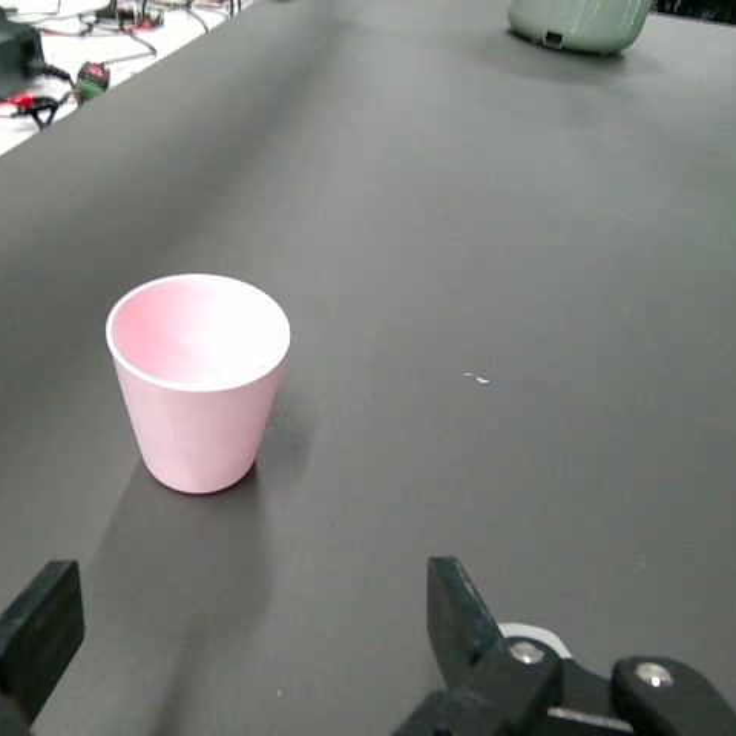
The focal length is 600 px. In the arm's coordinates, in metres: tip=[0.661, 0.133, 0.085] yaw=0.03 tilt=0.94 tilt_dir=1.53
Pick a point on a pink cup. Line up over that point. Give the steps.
Pink cup: at (200, 341)
Going straight down, the gripper lands at: (248, 709)
Offset right in the image ≈ -0.032 m
Offset up in the image ≈ 0.144 m
Image right, in the arm's axes = (cos(yaw), sin(yaw)) = (cos(0.03), sin(0.03)) = (1.000, 0.030)
Image up, in the arm's axes = (-sin(yaw), cos(yaw)) = (-0.030, 1.000)
Move = offset right × image right + offset up × image up = -0.032 × (1.000, 0.030) + 0.144 × (-0.030, 1.000) = (-0.036, 0.143) m
Target = tip + move = (0.661, 0.133) + (-0.036, 0.143) = (0.625, 0.276) m
Length of the move = √((-0.036)² + 0.143²) = 0.147 m
Lined up to begin with (within 0.02 m)? 0.147 ≥ 0.02, so no
